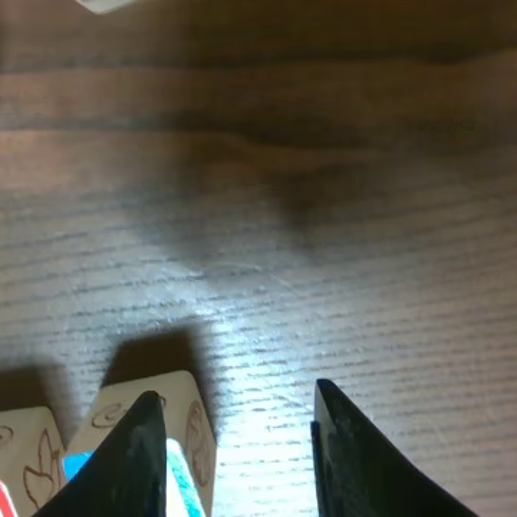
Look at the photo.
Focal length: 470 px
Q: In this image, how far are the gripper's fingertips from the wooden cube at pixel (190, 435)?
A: 3.1cm
